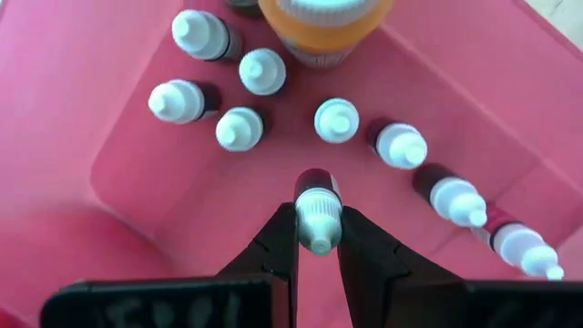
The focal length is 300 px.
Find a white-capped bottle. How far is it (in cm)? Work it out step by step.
Pixel: (185, 101)
Edges: (184, 80), (184, 123)
Apparent size = 123 - 80 = 43 px
Actual size ≈ 1.7 cm
Distance from the camera = focal length * actual size / apparent size = 300 * 1.7 / 43 = 11.9 cm
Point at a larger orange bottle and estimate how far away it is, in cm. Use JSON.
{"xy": [321, 26], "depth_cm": 6.4}
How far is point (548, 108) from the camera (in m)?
0.142
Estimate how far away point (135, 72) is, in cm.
15.2
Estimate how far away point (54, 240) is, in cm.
14.6
